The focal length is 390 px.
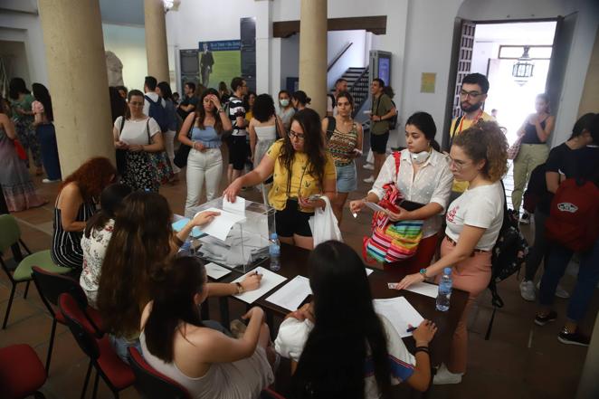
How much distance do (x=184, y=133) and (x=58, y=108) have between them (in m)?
1.29

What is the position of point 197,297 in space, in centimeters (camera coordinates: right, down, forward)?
(-43, 41, 166)

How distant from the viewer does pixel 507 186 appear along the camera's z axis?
22.8 ft

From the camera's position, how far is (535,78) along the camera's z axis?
15.4 m

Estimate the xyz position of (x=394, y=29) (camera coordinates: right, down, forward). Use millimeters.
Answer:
(2012, -3620, 8391)

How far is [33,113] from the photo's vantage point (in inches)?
262

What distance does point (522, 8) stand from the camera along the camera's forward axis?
7.52 meters

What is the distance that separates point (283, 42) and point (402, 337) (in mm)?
9955

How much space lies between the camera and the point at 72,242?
2.89m

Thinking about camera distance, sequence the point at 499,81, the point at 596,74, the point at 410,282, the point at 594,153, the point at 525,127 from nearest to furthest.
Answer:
1. the point at 410,282
2. the point at 594,153
3. the point at 525,127
4. the point at 596,74
5. the point at 499,81

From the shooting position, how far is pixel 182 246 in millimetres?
2600

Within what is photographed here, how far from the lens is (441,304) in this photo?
2.04m

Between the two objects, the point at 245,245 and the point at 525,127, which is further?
the point at 525,127

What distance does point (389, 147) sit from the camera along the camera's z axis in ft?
29.8

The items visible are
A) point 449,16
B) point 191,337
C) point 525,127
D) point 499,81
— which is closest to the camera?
point 191,337

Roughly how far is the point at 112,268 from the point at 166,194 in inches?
180

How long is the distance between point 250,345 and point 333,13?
9.08 meters

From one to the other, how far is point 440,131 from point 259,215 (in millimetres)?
6979

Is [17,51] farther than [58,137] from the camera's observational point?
Yes

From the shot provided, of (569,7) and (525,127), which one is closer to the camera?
(525,127)

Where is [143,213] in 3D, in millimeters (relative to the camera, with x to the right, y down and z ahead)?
(-797, 74, 2014)

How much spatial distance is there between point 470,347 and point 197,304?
2.23 meters

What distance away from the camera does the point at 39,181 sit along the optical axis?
22.6ft
